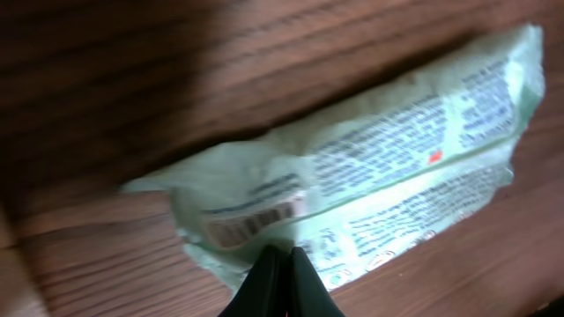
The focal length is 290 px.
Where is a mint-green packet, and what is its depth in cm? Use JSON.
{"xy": [361, 177], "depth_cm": 8.5}
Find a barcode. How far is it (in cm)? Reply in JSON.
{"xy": [232, 232], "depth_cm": 8.4}
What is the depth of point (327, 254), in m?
0.099
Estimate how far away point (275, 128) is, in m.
0.090
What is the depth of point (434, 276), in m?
0.199
